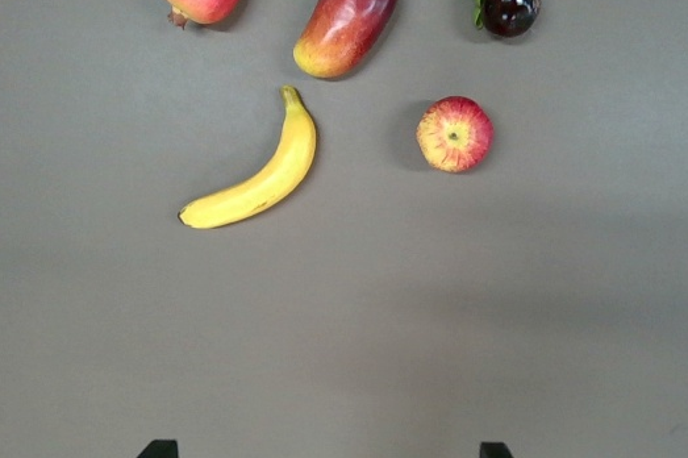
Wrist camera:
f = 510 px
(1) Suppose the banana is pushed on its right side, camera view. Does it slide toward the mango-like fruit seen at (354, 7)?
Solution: No.
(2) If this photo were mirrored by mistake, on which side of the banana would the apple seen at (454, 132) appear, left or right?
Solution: Left.
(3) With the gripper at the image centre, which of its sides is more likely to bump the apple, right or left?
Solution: Right.
